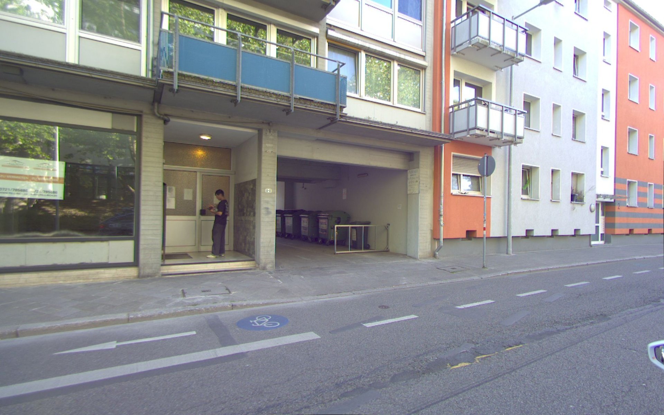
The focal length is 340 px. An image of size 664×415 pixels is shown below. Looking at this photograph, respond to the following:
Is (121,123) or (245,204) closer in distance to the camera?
(121,123)

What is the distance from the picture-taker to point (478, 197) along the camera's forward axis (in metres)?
12.3

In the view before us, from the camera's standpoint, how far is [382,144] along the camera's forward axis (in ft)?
34.2

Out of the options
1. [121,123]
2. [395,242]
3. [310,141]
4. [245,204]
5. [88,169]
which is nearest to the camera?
[121,123]

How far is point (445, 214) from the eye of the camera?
37.6 ft

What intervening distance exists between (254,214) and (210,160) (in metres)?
2.77

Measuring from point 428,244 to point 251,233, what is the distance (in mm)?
5867

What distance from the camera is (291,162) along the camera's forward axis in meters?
14.3

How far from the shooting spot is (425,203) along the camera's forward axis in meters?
11.2

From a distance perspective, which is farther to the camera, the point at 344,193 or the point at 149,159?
the point at 344,193

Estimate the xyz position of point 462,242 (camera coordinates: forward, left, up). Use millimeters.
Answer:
(12167, -4564, -1132)

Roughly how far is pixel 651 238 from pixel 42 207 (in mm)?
33829

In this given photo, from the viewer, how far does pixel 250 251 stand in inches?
347

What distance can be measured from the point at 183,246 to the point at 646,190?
25199 mm

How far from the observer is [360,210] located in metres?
14.0

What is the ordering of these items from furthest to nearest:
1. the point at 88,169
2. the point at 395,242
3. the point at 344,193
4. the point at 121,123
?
the point at 88,169 > the point at 344,193 > the point at 395,242 > the point at 121,123

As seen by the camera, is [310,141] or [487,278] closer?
[487,278]

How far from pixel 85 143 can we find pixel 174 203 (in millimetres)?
2472

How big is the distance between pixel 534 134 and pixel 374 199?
7.28 meters

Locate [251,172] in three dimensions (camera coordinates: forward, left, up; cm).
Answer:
(877, 214, 93)

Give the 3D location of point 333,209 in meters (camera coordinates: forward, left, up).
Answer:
(14.16, 0.03, 0.03)

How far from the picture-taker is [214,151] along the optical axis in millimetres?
10232

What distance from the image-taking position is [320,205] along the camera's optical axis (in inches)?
675
